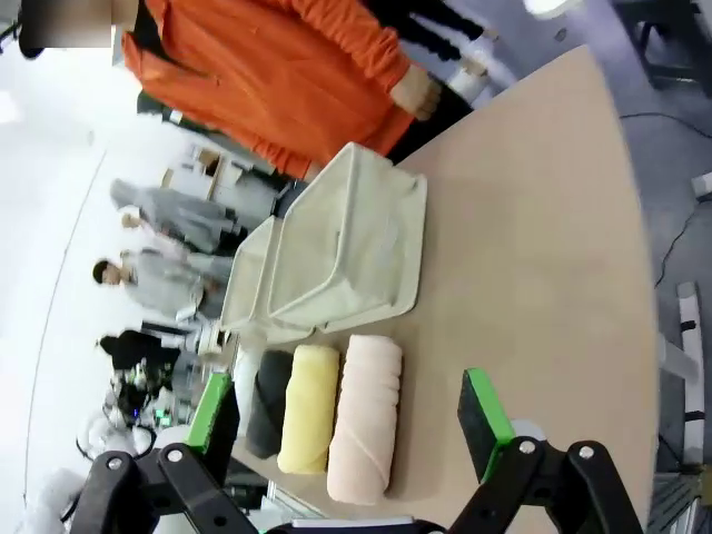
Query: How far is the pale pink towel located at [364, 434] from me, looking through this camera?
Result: 46.5 centimeters from the camera.
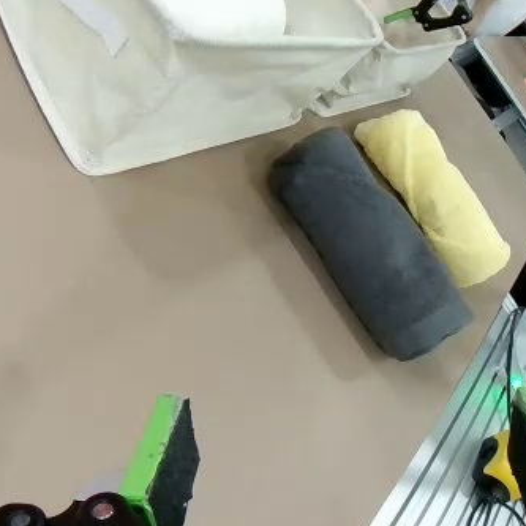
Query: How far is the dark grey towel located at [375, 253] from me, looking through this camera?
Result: 46.7 centimeters from the camera.
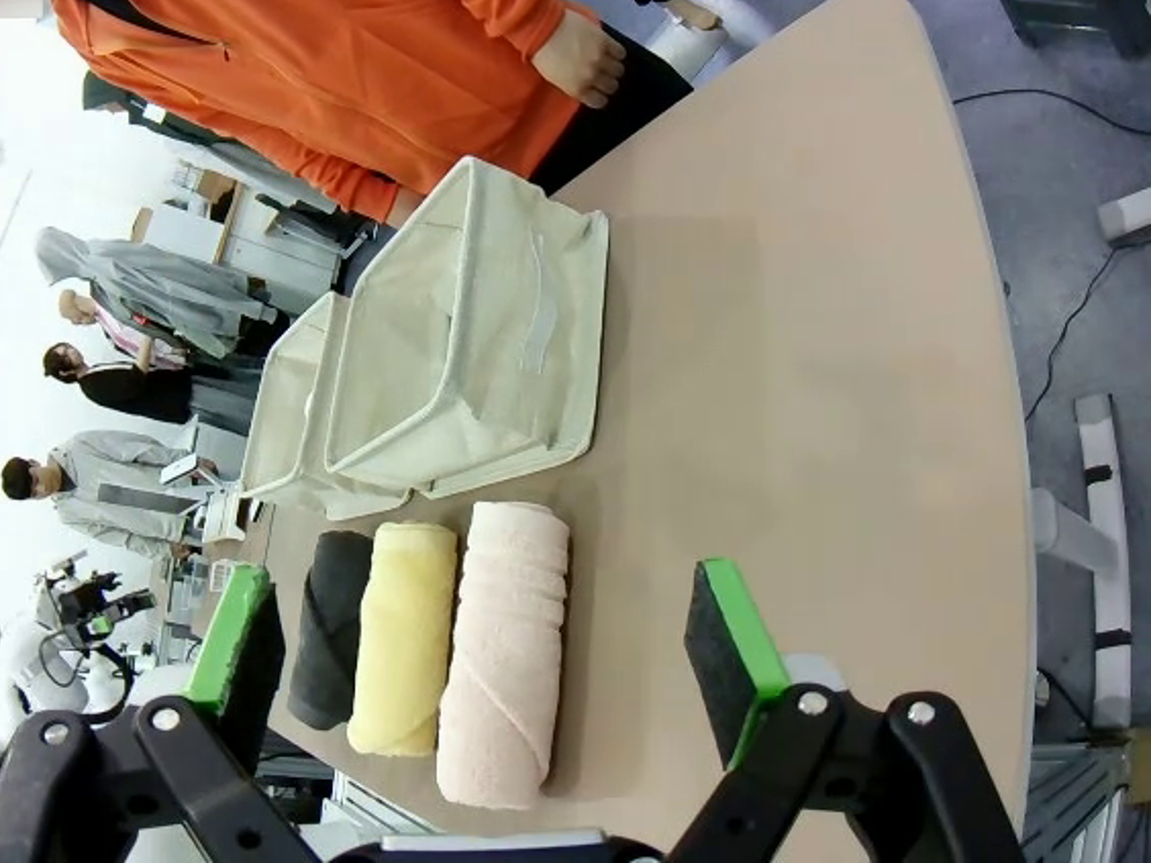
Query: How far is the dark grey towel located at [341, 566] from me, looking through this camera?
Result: 78.6 centimeters from the camera.
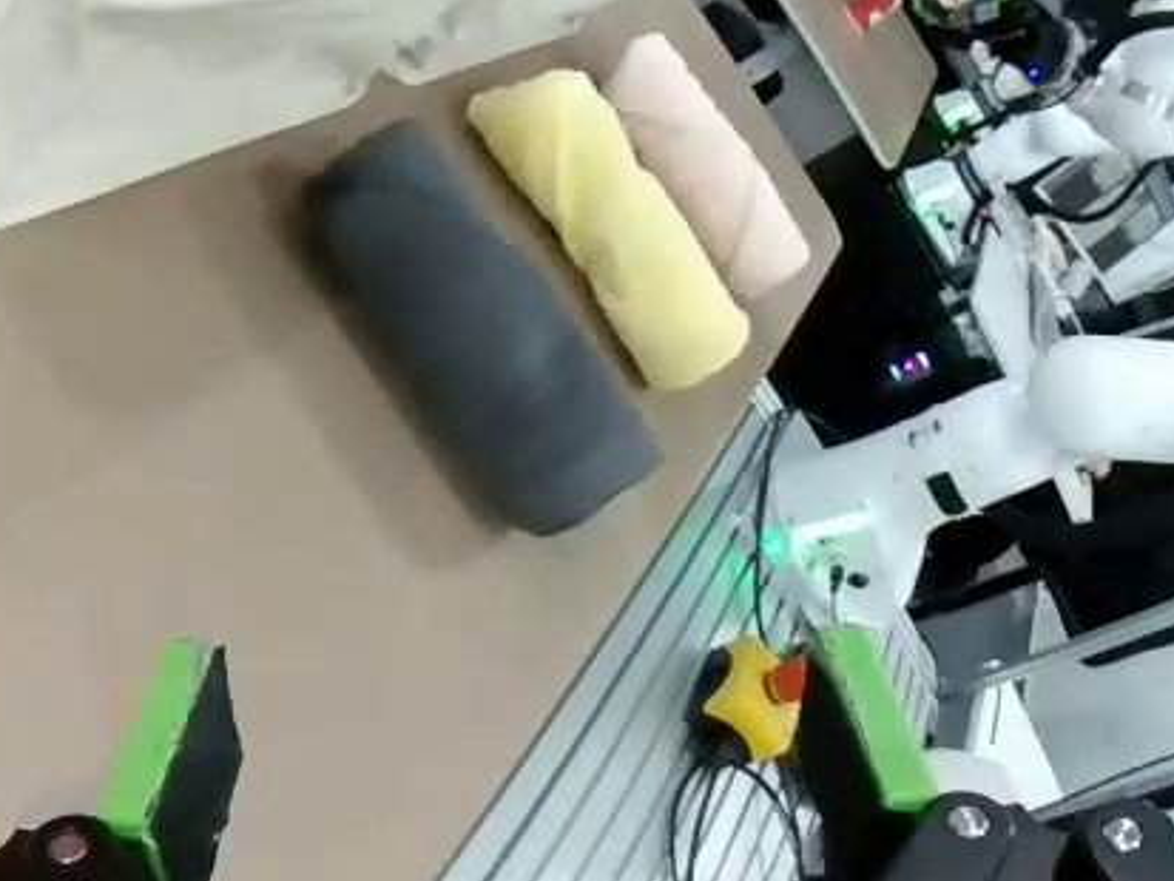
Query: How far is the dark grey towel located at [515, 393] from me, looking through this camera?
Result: 47.3 centimeters from the camera.
